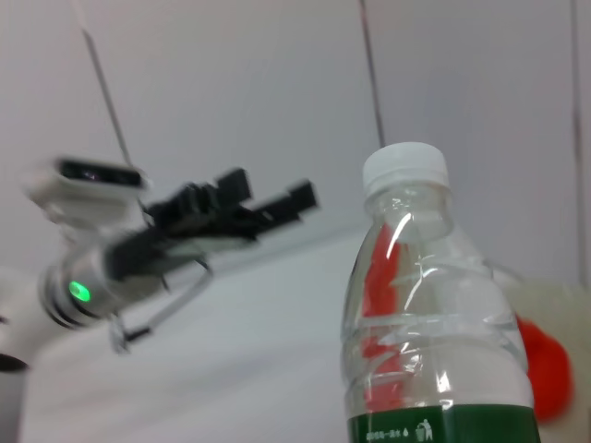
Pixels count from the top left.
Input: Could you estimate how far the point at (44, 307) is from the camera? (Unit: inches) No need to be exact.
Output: Depth: 19 in.
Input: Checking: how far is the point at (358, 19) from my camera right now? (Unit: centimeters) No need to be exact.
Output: Looks like 87 cm.
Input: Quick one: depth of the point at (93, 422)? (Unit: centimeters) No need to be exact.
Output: Looks like 58 cm.
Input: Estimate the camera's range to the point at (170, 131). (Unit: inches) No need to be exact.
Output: About 32 in from the camera.
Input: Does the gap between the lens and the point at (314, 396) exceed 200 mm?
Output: Yes
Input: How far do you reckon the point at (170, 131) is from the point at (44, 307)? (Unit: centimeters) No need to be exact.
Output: ~39 cm
